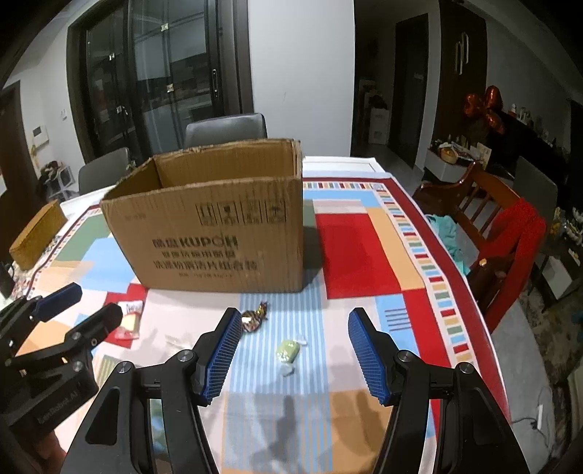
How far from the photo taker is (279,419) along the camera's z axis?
168 mm

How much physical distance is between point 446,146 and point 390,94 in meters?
1.583

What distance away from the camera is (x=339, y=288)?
0.279 meters

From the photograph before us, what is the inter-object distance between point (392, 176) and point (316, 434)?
0.570 m

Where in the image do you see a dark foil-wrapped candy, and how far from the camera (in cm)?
(255, 316), 23.8 cm

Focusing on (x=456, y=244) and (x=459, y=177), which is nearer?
(x=456, y=244)

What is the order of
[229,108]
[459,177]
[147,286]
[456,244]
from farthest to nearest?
[459,177]
[229,108]
[456,244]
[147,286]

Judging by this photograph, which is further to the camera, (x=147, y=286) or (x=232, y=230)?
(x=147, y=286)

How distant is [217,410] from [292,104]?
4.547 feet

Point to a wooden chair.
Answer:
(485, 204)

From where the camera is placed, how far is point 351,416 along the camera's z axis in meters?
0.166

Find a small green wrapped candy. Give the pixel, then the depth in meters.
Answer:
(288, 351), 0.214 meters

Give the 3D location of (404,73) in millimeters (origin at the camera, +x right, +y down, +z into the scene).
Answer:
(1504, -2437, 2082)

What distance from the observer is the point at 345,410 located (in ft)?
0.564

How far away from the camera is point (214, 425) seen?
159mm

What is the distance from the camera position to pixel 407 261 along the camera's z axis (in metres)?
0.310

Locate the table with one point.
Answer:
(364, 255)

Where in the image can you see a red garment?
(521, 251)

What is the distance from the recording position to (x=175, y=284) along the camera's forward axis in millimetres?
265

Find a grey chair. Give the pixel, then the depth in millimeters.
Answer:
(226, 129), 809 millimeters

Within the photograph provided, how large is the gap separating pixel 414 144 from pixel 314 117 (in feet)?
6.064

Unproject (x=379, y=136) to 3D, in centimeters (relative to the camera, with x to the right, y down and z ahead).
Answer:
(130.7, -177.8, 298.3)

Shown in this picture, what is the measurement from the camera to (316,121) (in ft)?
3.904
